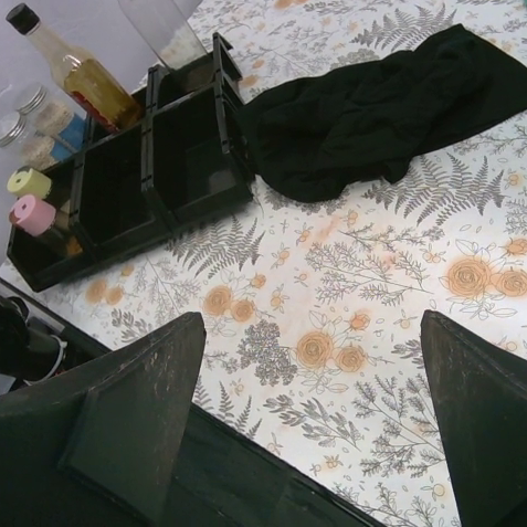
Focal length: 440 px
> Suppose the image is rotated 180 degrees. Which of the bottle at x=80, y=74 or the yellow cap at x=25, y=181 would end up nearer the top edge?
the yellow cap
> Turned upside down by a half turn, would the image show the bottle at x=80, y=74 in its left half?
no
